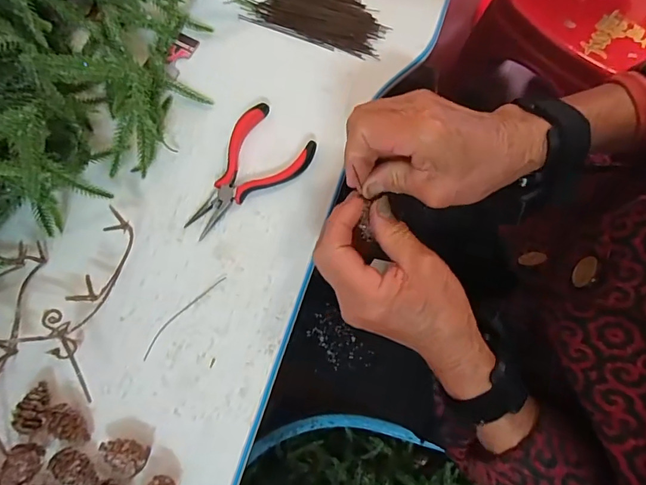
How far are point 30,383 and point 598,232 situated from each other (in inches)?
17.88

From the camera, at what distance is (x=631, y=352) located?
276mm

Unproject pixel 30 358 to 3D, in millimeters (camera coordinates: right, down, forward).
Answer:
(-237, 93, 371)

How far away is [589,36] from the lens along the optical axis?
2.053 ft

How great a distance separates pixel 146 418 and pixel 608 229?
0.38 metres

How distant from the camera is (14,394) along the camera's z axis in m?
0.36

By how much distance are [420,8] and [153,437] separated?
447 mm

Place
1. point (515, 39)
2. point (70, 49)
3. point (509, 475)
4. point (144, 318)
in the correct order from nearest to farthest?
point (509, 475) < point (144, 318) < point (70, 49) < point (515, 39)

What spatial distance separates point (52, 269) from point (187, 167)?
14.2cm

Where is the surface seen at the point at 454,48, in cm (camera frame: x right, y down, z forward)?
(33.7, -49.7, 109.3)

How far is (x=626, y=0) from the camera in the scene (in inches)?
25.07

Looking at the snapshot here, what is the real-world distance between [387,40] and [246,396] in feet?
1.12

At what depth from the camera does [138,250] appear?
38.5cm

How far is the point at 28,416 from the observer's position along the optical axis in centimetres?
34.5

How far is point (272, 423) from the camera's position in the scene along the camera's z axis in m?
0.65

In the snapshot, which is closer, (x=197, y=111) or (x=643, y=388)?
(x=643, y=388)

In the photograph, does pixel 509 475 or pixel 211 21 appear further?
pixel 211 21

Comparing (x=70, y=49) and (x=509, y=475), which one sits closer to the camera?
(x=509, y=475)

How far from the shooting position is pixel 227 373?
363 mm

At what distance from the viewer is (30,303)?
379mm

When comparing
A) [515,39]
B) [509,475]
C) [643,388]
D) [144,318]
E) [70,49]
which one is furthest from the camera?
[515,39]

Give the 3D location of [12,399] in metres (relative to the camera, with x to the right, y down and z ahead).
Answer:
(-0.245, 0.123, 0.363)

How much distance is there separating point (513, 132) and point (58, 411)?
1.270 feet
